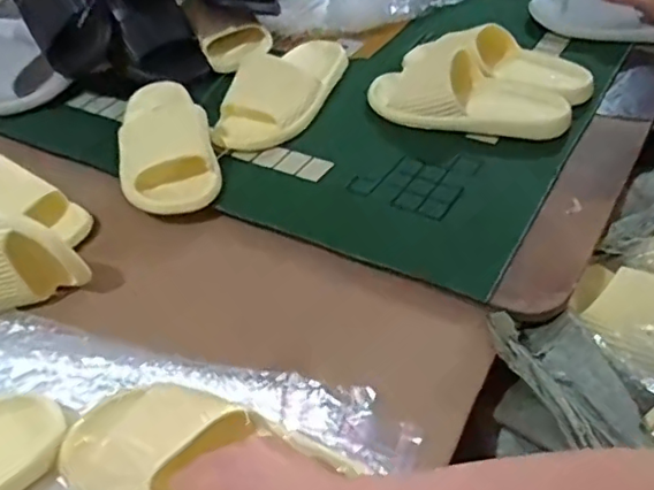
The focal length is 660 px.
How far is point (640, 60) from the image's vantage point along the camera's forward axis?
90.4cm

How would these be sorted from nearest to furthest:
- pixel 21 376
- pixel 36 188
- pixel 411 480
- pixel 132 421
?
pixel 411 480 → pixel 132 421 → pixel 21 376 → pixel 36 188

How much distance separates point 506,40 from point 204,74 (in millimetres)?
415

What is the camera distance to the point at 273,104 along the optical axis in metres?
0.793

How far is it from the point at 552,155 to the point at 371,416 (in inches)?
14.47

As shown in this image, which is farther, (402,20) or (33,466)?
(402,20)

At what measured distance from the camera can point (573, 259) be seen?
610mm

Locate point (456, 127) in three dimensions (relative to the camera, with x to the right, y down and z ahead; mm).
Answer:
(156, -141, 777)

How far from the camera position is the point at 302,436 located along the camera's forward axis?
50.2 centimetres

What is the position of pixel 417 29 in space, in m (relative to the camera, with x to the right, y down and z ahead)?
(0.140, -0.333, 1.002)

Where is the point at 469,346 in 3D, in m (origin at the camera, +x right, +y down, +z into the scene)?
(0.122, 0.087, 0.558)

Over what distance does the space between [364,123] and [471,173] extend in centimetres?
16.6

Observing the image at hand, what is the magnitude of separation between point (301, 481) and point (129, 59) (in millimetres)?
662

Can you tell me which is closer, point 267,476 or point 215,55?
point 267,476

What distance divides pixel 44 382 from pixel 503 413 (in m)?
0.379

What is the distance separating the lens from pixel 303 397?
1.782ft

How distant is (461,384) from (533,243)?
0.569 ft

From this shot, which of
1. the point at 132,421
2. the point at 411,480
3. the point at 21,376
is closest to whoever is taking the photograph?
the point at 411,480

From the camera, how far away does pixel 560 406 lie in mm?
494

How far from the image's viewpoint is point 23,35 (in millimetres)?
949

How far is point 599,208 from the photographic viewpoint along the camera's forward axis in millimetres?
643

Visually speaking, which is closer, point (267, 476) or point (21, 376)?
point (267, 476)

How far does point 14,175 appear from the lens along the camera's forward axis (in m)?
0.742
